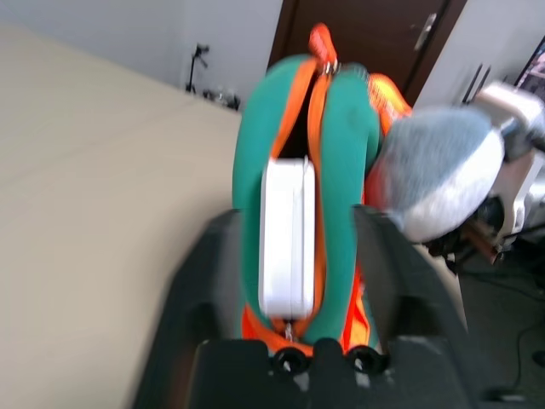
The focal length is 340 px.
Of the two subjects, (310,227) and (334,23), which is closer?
(310,227)

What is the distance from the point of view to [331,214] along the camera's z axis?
0.184 meters

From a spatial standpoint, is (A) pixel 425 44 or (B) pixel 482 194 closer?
(B) pixel 482 194

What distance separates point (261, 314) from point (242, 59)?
2264 millimetres

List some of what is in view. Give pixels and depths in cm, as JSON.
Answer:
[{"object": "pencil case", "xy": [341, 187], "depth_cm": 18.3}]

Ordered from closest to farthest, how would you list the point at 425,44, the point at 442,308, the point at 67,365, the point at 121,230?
the point at 442,308 → the point at 67,365 → the point at 121,230 → the point at 425,44

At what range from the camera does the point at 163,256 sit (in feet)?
1.248

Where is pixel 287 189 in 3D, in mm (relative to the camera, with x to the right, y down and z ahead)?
(7, -10, 184)

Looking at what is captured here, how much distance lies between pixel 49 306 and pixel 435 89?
2.167m

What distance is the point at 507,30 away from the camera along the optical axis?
5.639 ft

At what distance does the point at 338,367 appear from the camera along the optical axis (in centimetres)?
6.2

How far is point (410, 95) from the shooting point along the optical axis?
1.979 meters

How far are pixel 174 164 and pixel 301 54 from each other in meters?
1.741

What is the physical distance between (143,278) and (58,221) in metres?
0.122

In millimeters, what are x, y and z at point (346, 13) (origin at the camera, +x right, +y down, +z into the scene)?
(398, -1076, 1849)

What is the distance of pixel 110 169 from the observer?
1.577ft

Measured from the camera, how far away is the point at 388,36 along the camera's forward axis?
1.851 metres

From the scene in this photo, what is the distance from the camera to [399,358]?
6.3 cm
